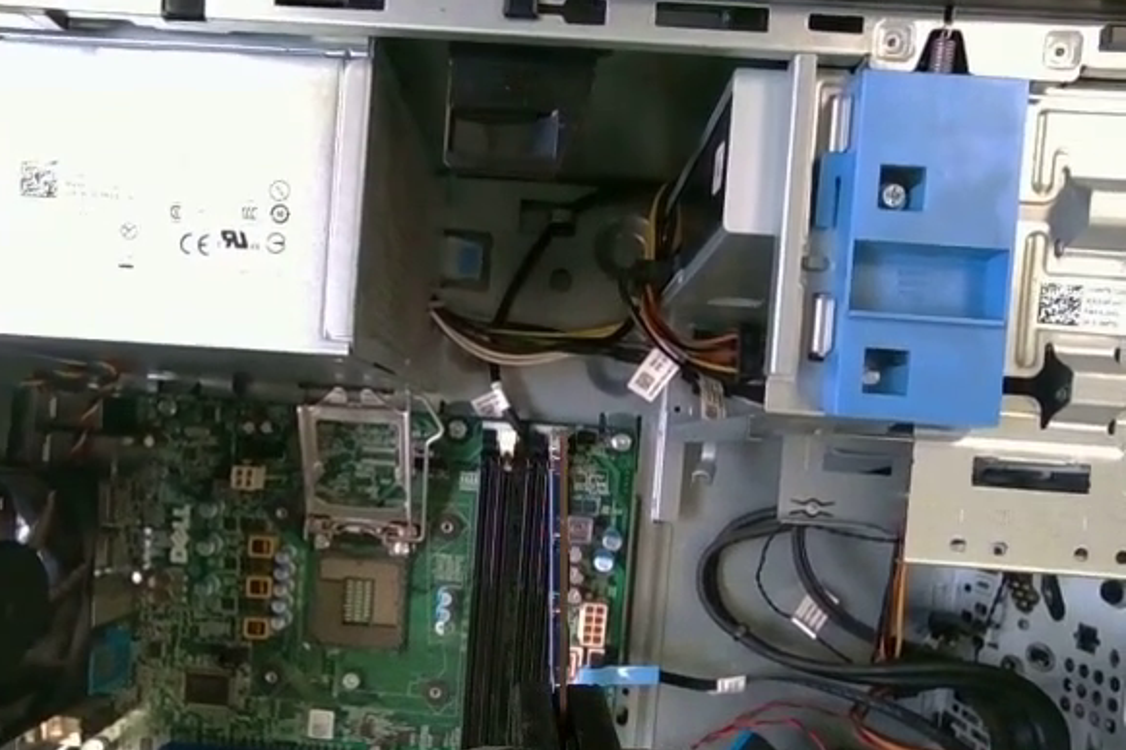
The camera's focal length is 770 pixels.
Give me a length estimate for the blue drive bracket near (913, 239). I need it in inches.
3.2 inches.

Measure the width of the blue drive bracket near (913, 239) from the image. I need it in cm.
4.5 centimeters.

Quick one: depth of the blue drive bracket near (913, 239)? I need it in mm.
177 millimeters.

